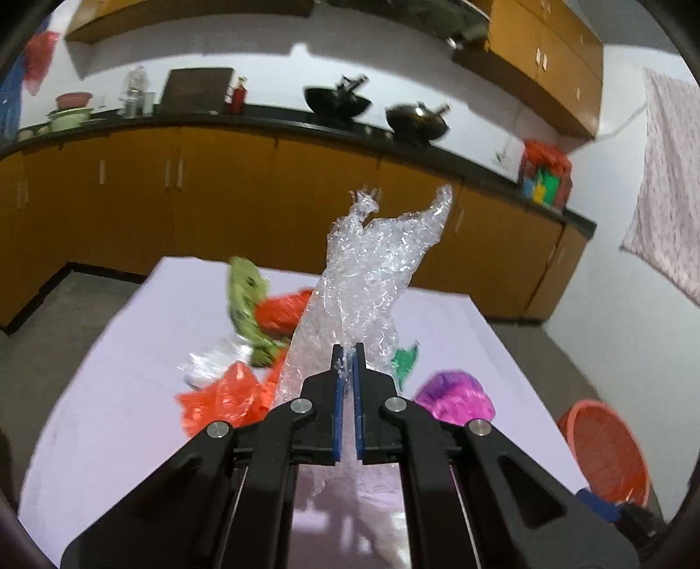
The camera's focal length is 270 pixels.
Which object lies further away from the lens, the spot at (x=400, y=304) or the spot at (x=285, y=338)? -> The spot at (x=400, y=304).
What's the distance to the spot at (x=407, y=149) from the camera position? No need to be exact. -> 922 mm.
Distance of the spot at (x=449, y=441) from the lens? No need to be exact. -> 65 mm.
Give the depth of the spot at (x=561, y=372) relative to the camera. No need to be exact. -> 1178 mm.
